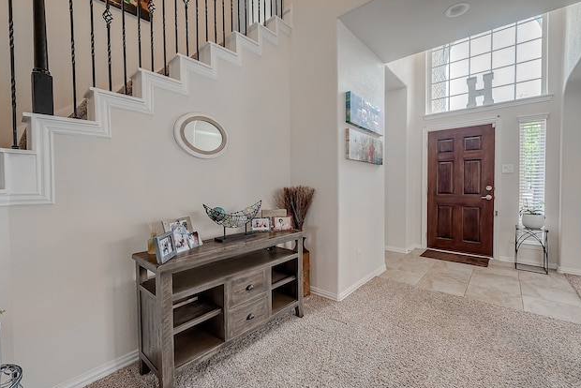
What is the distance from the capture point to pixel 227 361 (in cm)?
164

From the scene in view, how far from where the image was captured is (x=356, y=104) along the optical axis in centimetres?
253

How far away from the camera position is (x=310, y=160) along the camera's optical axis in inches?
101

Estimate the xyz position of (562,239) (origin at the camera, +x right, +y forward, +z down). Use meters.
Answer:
(3.36, 3.10, 0.56)

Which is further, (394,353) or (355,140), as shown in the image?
(355,140)

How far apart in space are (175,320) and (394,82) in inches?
158

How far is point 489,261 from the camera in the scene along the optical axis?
3.59 m

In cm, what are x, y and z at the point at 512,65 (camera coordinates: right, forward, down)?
(313, 354, -182)

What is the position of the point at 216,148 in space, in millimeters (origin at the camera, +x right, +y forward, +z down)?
(-595, 2016, -364)

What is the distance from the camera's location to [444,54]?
13.5ft

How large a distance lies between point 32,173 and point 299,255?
1727 mm

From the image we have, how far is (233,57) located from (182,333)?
214cm

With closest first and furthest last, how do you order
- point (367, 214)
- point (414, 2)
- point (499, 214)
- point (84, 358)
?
point (84, 358) < point (414, 2) < point (367, 214) < point (499, 214)

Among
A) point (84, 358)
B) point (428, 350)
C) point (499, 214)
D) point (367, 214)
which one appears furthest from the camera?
point (499, 214)

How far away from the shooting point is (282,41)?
8.58 feet

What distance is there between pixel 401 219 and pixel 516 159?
1.71 m

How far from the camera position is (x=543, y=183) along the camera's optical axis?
3319 millimetres

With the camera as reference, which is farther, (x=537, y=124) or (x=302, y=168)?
(x=537, y=124)

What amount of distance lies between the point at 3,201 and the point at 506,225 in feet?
16.6

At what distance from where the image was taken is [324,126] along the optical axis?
2452mm

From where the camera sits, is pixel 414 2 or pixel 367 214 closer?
pixel 414 2

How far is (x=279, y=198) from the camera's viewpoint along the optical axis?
259 centimetres

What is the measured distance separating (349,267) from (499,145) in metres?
2.96
